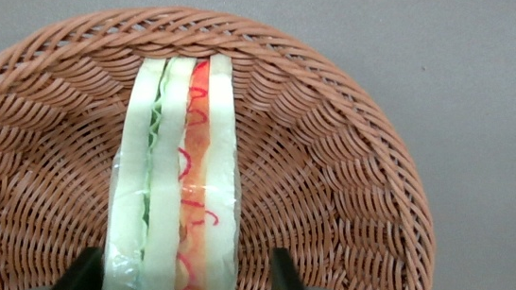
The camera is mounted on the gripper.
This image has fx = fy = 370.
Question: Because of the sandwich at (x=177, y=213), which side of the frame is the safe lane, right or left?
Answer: right

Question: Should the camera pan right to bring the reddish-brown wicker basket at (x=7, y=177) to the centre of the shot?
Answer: no

